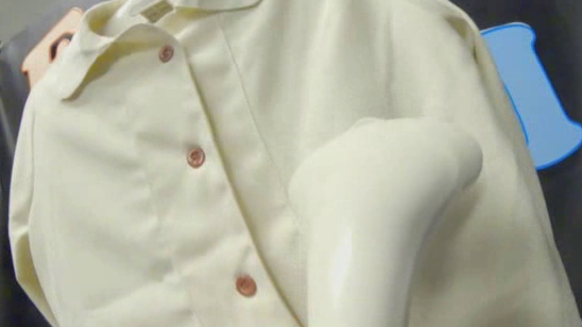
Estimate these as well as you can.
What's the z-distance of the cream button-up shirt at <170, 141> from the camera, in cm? Maybe 21.3 cm.
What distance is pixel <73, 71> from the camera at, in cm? I'd estimate 24.2 cm.
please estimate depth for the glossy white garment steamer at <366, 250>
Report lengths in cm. About 10.6 cm from the camera.
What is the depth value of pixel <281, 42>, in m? Maybe 0.224 m.
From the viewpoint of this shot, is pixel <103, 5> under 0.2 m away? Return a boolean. false
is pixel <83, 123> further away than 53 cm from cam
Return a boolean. false
